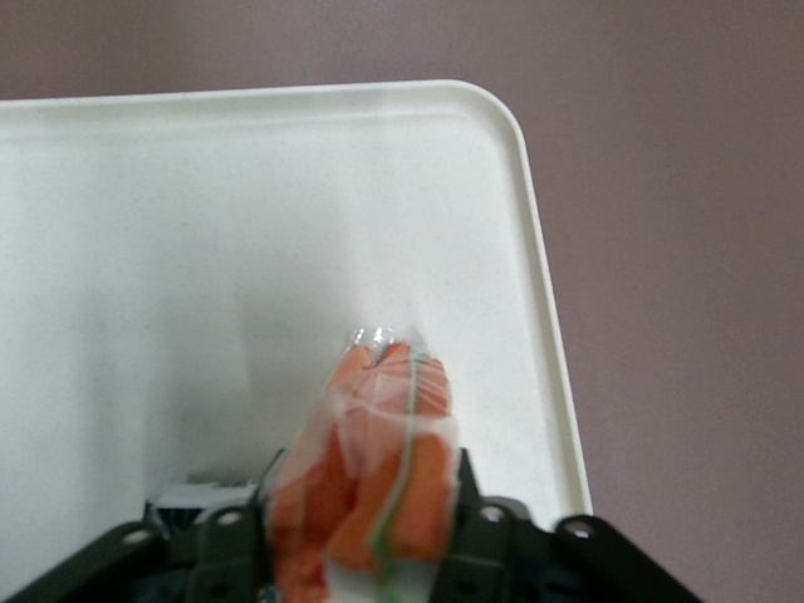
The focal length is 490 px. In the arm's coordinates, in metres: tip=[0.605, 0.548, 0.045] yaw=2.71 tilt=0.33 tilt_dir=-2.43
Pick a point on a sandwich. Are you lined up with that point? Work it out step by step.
Sandwich: pixel (372, 459)
Spot straight below the gripper: (377, 468)
Offset right in the picture ≈ -0.003 m
Offset up in the picture ≈ 0.010 m
Picture right, in the arm's axes = (cos(yaw), sin(yaw)) = (cos(2.71), sin(2.71)) = (-0.908, 0.418)
Picture up, in the arm's axes = (-sin(yaw), cos(yaw)) = (-0.418, -0.908)
Move = offset right * picture right + offset up * picture up = -0.003 * (-0.908, 0.418) + 0.010 * (-0.418, -0.908) = (-0.001, -0.010) m
Goal = tip + move = (0.605, 0.548) + (-0.001, -0.010) = (0.604, 0.538) m
Distance to move = sqrt((-0.001)^2 + (-0.010)^2) = 0.010 m
Lined up (within 0.02 m)? 0.010 < 0.02, so yes
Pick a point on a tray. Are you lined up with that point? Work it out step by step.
Tray: pixel (189, 251)
Spot straight below the gripper: (377, 468)
Offset right in the picture ≈ -0.076 m
Offset up in the picture ≈ 0.085 m
Picture right, in the arm's axes = (cos(yaw), sin(yaw)) = (cos(2.71), sin(2.71)) = (-0.908, 0.418)
Picture up, in the arm's axes = (-sin(yaw), cos(yaw)) = (-0.418, -0.908)
Move = offset right * picture right + offset up * picture up = -0.076 * (-0.908, 0.418) + 0.085 * (-0.418, -0.908) = (0.033, -0.109) m
Goal = tip + move = (0.605, 0.548) + (0.033, -0.109) = (0.638, 0.439) m
Distance to move = sqrt(0.033^2 + (-0.109)^2) = 0.114 m
Lined up (within 0.02 m)? 0.114 >= 0.02, so no
